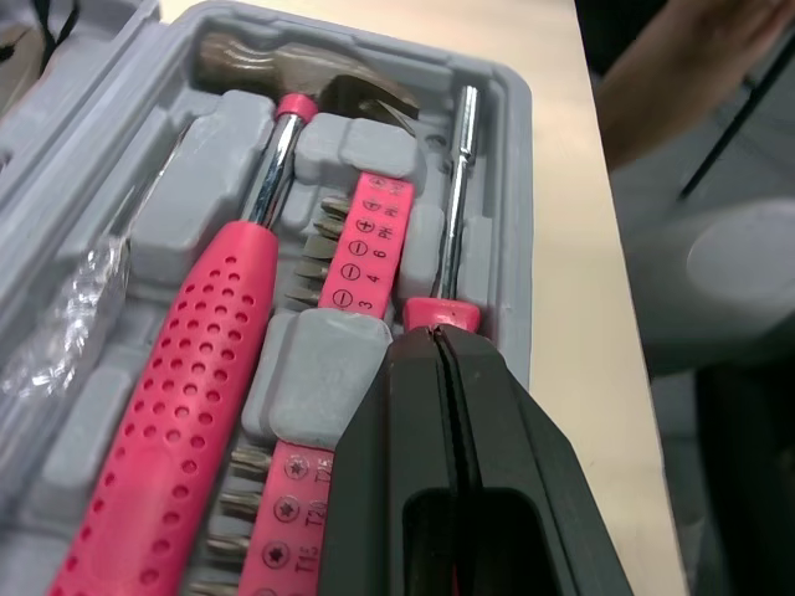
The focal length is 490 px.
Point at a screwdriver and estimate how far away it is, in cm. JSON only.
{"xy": [133, 540], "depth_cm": 8.2}
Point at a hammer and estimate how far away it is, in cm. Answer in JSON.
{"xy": [313, 80], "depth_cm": 15.2}
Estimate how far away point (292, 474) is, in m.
0.090
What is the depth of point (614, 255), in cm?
14.7
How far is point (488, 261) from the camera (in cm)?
12.5
